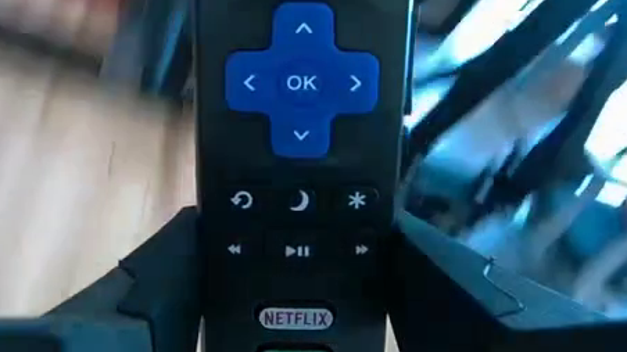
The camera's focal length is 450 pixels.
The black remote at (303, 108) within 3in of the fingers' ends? Yes.
